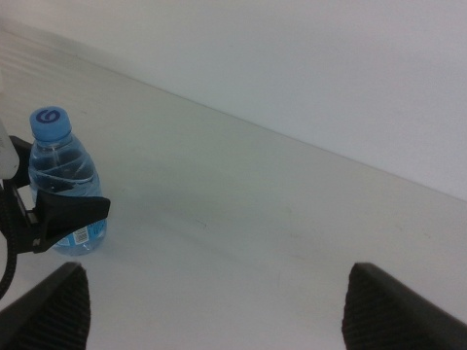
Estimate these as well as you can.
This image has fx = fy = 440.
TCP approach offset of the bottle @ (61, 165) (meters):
0.256
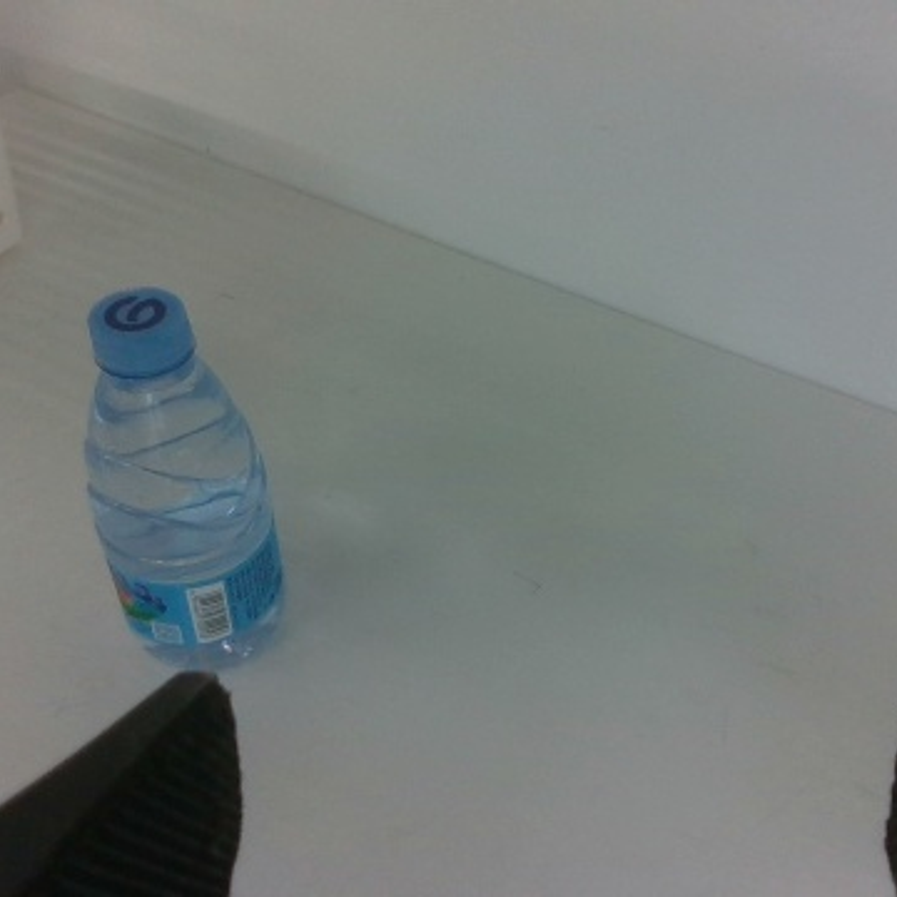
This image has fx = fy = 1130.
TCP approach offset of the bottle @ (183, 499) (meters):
0.265
